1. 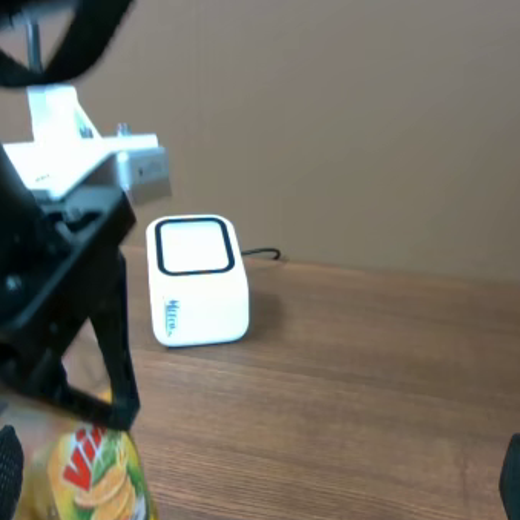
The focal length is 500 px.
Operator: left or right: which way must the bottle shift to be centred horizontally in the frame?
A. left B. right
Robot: B
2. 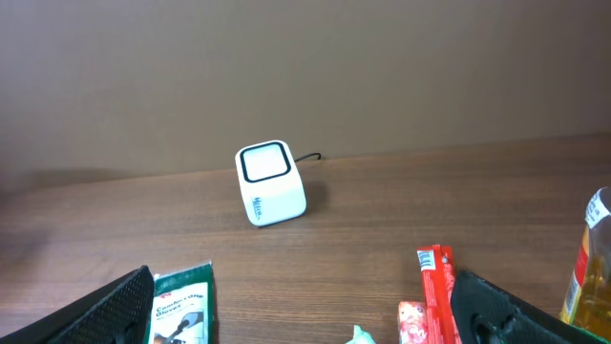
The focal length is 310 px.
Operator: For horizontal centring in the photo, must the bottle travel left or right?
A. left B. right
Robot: A
